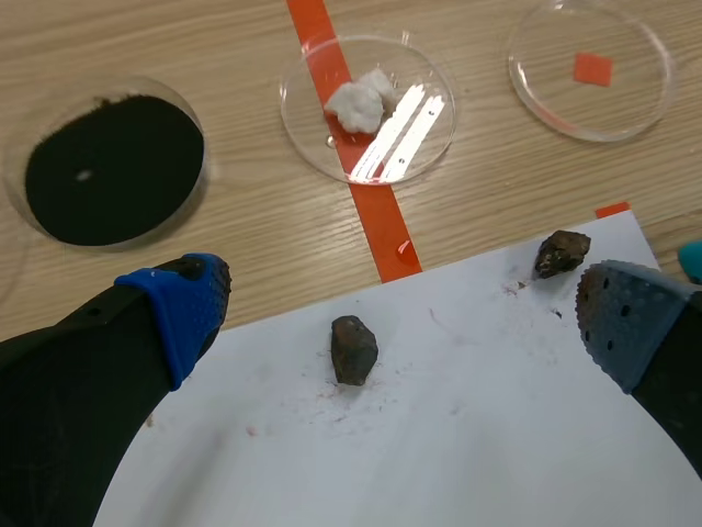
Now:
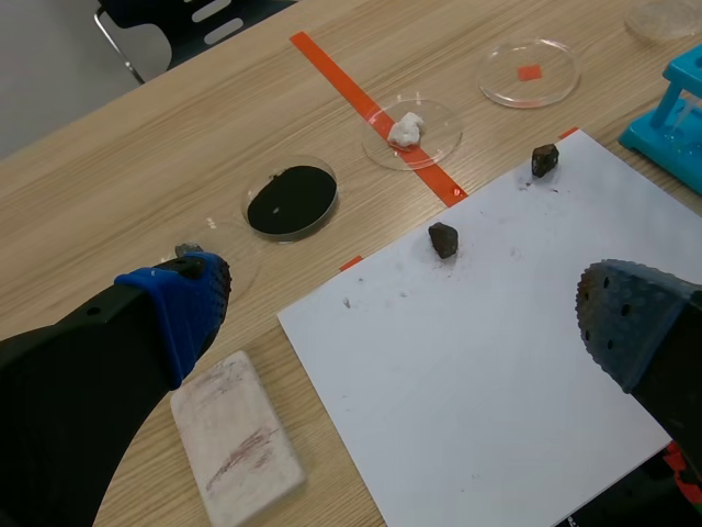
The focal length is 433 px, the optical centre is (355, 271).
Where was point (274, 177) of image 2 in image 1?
[104, 103]
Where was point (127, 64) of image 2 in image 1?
out of view
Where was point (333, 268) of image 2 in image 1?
hidden
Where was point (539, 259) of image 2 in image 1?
[490, 436]
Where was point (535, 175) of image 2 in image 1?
[538, 272]
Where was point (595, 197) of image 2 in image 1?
hidden
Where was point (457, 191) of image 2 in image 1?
[407, 255]
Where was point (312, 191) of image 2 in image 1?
[165, 161]
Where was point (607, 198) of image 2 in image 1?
hidden
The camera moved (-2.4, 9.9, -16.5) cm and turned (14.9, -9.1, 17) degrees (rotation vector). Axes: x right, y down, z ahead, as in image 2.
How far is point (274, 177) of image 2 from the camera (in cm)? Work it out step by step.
In image 1: (104, 103)
Lens distortion: small
Corrected for the turn = (104, 103) rotated by (-14.9, 9.1, -17) degrees = (179, 290)
Shift in y = 290 − 177 = 113 px
Pixels from centre = 290 − 271 = 19 px
Depth = (focal length × move down − pixels from centre × move ahead) ÷ shift = (433 × 9.9 − 19 × (-16.5)) ÷ 113 = (4286.7 − (-313.5)) ÷ 113 = 4600.2 ÷ 113 = 40.7 cm
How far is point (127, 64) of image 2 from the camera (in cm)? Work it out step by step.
In image 1: out of view, so can't triangulate
Estimated depth ≈ 90.3 cm
